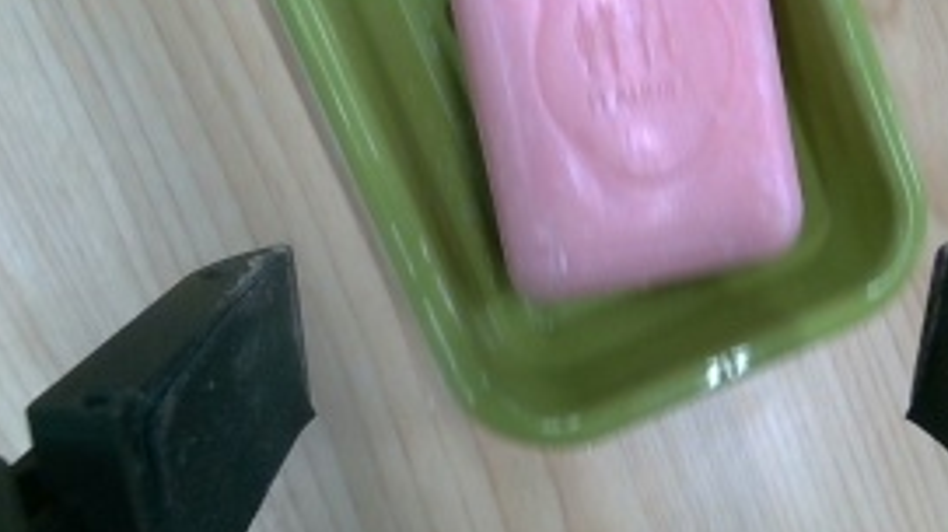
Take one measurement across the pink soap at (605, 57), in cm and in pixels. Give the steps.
Real size ≈ 4.7 cm
Edges: (470, 80), (771, 30)
Size in the image = √((771 − 470)² + (80 − 30)²) = 305 px
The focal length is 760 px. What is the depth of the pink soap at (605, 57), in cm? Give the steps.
Depth = focal length × real size / size in the image = 760 × 4.7 / 305 = 11.7 cm
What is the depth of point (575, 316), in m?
0.143
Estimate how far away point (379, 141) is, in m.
0.121
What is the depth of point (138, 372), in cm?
6.7
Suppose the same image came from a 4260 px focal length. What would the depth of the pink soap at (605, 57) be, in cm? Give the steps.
Depth = focal length × real size / size in the image = 4260 × 4.7 / 305 = 65.6 cm
